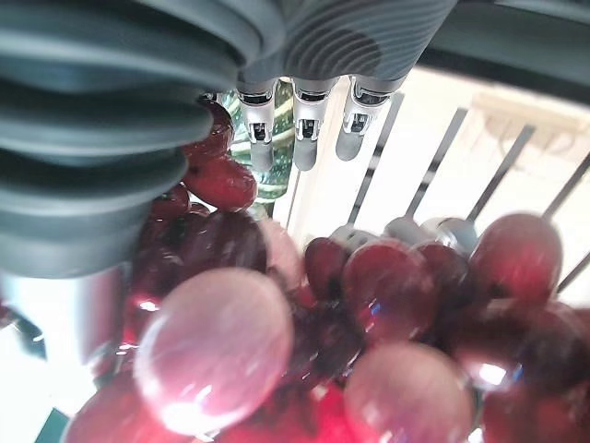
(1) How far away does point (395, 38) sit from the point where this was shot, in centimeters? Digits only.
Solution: 7.5
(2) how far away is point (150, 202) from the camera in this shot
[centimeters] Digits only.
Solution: 7.0
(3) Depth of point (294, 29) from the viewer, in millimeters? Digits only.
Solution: 68
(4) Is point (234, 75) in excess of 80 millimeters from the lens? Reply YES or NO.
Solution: NO.
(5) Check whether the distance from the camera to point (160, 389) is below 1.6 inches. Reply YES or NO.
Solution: NO.
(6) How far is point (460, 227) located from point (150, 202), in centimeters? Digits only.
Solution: 9.8
